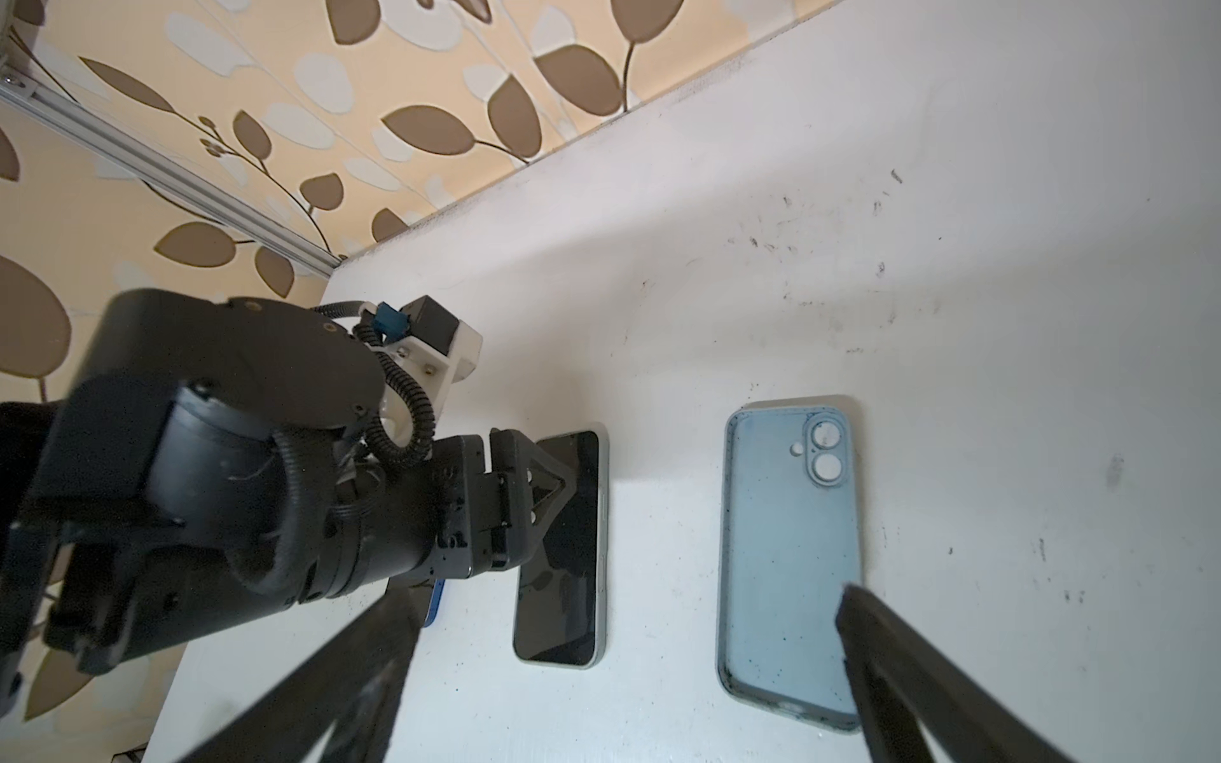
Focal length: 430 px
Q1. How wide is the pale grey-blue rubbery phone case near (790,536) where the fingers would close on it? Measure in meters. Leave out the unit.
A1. 0.07

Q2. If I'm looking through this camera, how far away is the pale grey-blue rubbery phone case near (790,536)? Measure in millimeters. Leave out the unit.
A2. 241

